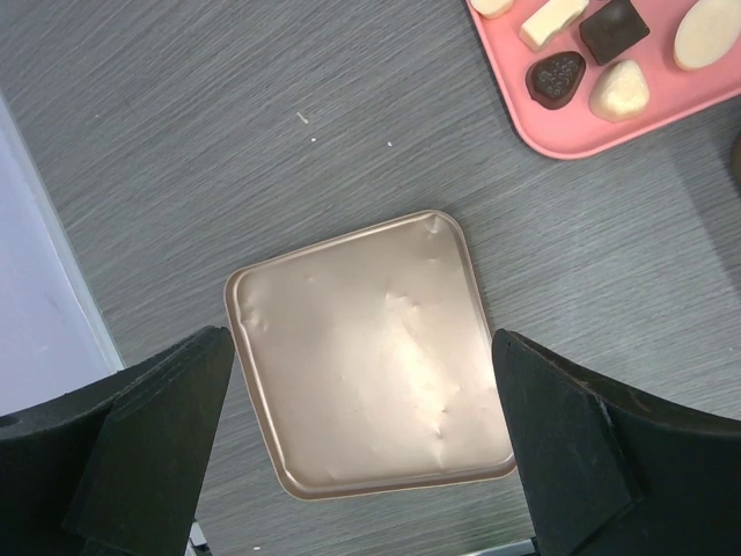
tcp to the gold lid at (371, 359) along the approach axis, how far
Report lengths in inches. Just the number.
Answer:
3.3
